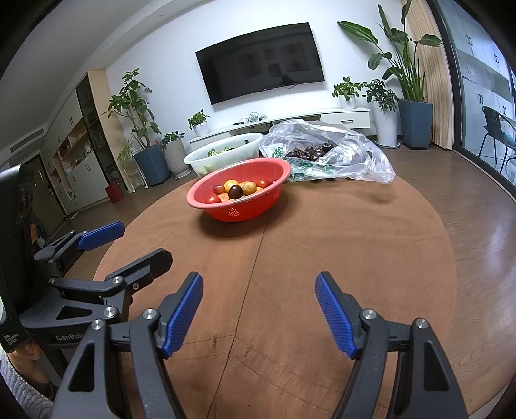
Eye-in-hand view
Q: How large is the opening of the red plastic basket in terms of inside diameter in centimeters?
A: 18.4
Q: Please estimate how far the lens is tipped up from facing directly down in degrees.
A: 60
